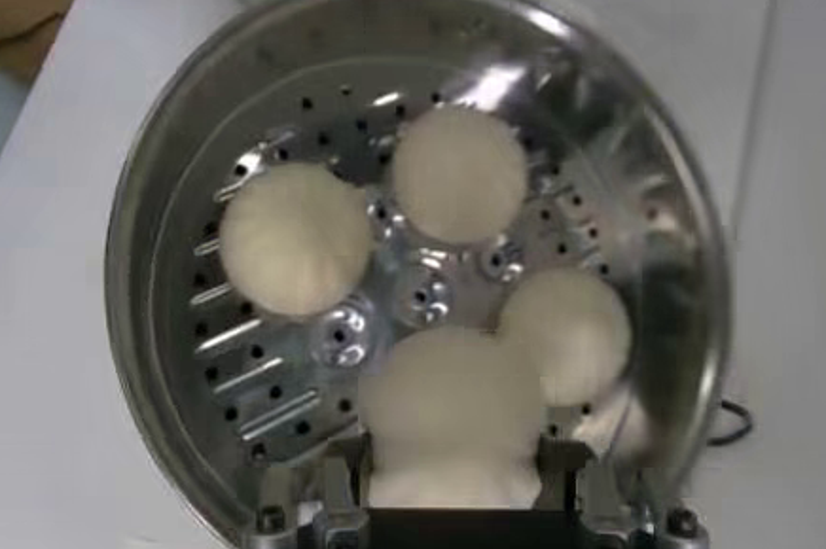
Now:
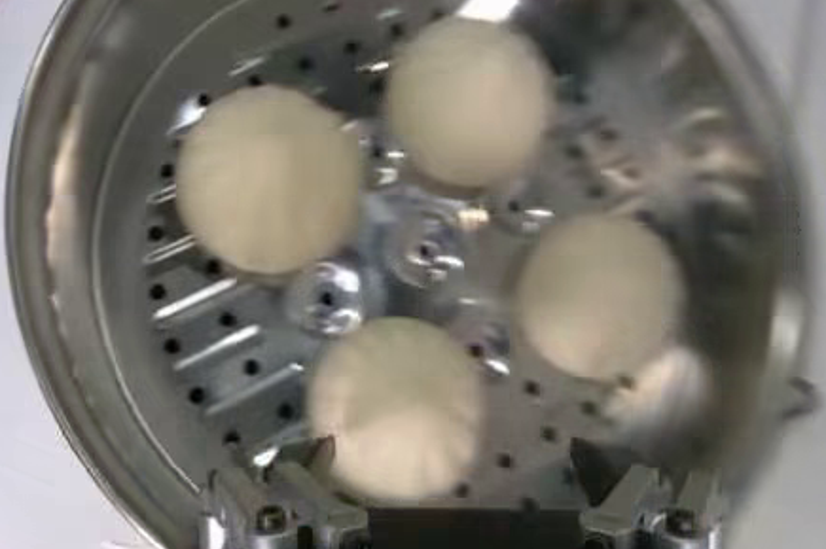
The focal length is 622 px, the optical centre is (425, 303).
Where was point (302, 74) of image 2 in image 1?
[320, 148]
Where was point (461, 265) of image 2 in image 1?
[448, 310]
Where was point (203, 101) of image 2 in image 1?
[239, 170]
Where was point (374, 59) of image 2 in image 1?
[381, 135]
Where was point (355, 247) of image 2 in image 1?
[362, 293]
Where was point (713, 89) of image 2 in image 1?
[661, 164]
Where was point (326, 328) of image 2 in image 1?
[338, 360]
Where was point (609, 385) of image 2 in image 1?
[572, 411]
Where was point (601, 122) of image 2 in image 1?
[570, 189]
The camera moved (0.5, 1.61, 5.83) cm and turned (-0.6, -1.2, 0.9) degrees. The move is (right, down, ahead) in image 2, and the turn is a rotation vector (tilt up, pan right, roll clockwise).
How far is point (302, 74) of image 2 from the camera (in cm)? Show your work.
Same point in image 1: (320, 148)
Lens distortion: small
Corrected for the turn = (320, 148) rotated by (0.6, 1.2, -0.9) degrees = (331, 143)
Parallax in y = 143 - 74 = 69 px
Pixels from centre = 143 - 303 = -160 px
Depth = (focal length × move down - pixels from centre × move ahead) / parallax = (622 × 1.61 - (-160) × 5.83) / 69 = (1001.42 - (-932.8)) / 69 = 1934.22 / 69 = 28.0 cm
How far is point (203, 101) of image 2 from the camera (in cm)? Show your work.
Same point in image 1: (239, 170)
Lens distortion: small
Corrected for the turn = (239, 170) rotated by (0.6, 1.2, -0.9) degrees = (251, 167)
Parallax in y = 167 - 101 = 66 px
Pixels from centre = 167 - 303 = -136 px
Depth = (focal length × move down - pixels from centre × move ahead) / parallax = (622 × 1.61 - (-136) × 5.83) / 66 = (1001.42 - (-792.88)) / 66 = 1794.3 / 66 = 27.2 cm
